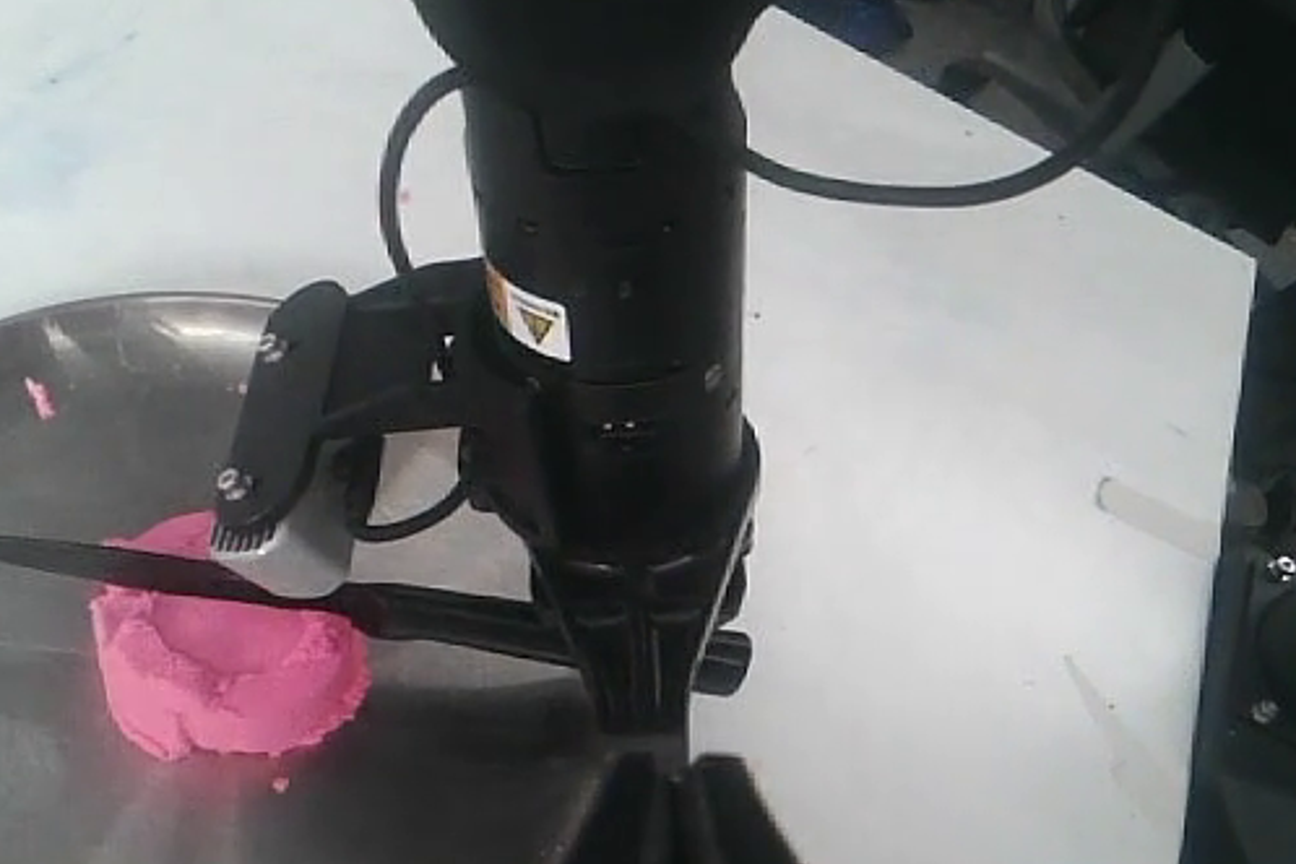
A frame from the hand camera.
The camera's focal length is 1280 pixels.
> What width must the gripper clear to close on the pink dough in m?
About 0.038 m across.
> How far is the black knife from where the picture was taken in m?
Somewhere near 0.361 m.
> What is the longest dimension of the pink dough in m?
It's 0.070 m long.
